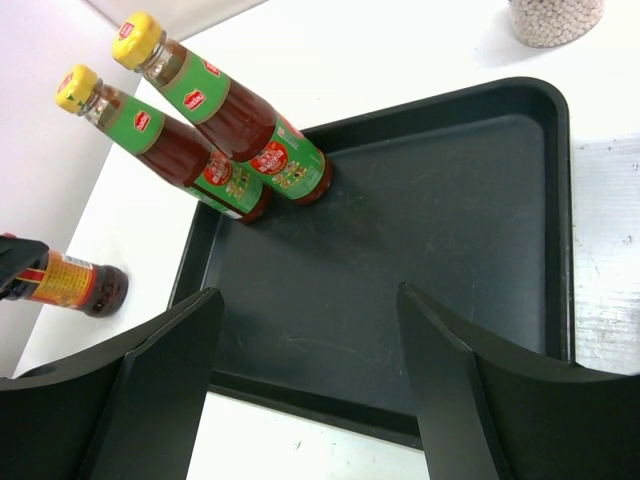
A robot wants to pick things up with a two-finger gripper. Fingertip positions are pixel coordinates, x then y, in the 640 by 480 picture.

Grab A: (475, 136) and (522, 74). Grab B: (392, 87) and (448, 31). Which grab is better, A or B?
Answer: A

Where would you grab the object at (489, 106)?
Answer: [[480, 137], [490, 77]]

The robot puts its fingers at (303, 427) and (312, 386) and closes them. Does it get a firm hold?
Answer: Yes

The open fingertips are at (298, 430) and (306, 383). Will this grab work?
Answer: Yes

